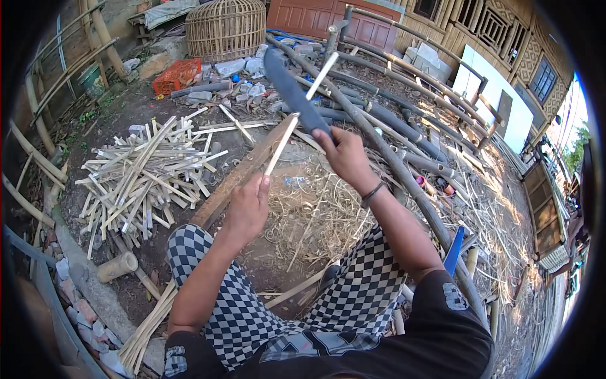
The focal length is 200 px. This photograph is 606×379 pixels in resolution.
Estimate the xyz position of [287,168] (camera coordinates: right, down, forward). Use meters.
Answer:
(-0.062, -0.087, 0.902)

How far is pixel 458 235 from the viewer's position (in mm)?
677

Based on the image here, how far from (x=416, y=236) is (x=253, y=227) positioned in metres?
0.29

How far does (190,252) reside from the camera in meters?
0.34

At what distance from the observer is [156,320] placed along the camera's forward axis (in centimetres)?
41.1

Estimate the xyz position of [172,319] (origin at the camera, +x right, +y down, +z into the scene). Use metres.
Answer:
(-0.253, 0.262, 0.251)

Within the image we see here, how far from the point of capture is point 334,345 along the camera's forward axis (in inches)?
9.99

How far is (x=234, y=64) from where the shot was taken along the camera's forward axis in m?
1.40

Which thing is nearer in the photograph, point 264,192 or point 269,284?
point 264,192

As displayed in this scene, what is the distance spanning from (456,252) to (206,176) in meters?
1.22

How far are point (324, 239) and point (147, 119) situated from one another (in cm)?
135.2

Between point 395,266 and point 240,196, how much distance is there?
1.188ft

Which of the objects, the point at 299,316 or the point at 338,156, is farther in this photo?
the point at 299,316

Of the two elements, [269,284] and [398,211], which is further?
[269,284]

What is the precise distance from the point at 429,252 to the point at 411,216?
90 mm

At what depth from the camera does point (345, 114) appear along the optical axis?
44.51 inches

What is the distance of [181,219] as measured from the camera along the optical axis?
72.9cm

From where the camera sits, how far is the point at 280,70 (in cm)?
141.4

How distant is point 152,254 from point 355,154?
0.86 metres

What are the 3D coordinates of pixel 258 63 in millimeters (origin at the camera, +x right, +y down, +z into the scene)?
(-370, -1078, 1429)

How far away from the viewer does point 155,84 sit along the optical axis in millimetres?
1062
